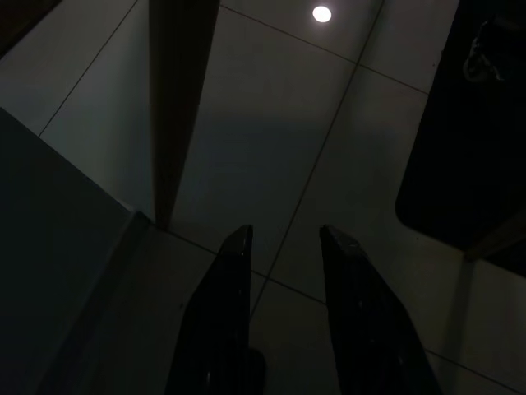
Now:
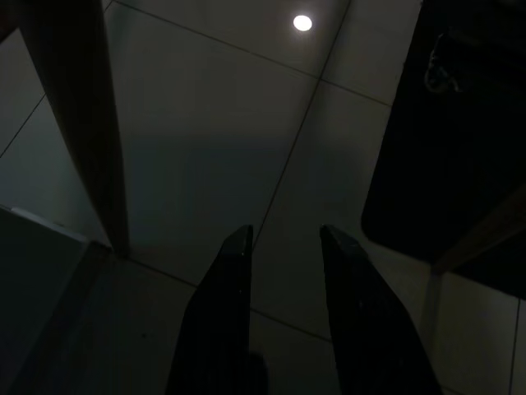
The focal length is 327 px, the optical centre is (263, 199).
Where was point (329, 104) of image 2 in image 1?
[367, 89]
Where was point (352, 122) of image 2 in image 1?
[389, 108]
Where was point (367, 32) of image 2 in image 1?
[406, 18]
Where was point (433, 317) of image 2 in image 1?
[464, 303]
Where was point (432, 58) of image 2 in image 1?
[473, 45]
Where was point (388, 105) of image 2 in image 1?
[425, 93]
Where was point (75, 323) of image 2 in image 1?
[115, 291]
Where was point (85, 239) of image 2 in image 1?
[132, 208]
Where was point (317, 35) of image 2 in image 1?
[356, 20]
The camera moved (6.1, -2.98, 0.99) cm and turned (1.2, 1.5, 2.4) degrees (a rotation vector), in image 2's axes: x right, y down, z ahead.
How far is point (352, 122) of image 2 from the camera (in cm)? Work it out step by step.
Same point in image 1: (389, 108)
Lens distortion: small
Corrected for the turn = (389, 108) rotated by (-1.2, -1.5, -2.4) degrees = (375, 111)
Parallax in x = 375 - 352 = 23 px
Pixels from centre = 375 - 263 = 112 px
Depth = (focal length · move right - pixels from centre · move ahead) / parallax = (327 · 6.1 - 112 · 0.99) / 23 = (1994.7 - 110.88) / 23 = 1883.82 / 23 = 81.9 cm
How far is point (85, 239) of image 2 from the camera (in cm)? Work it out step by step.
Same point in image 1: (132, 208)
Lens distortion: small
Corrected for the turn = (132, 208) rotated by (-1.2, -1.5, -2.4) degrees = (122, 221)
Parallax in x = 122 - 85 = 37 px
Pixels from centre = 122 - 263 = -141 px
Depth = (focal length · move right - pixels from centre · move ahead) / parallax = (327 · 6.1 - (-141) · 0.99) / 37 = (1994.7 - (-139.59)) / 37 = 2134.29 / 37 = 57.7 cm
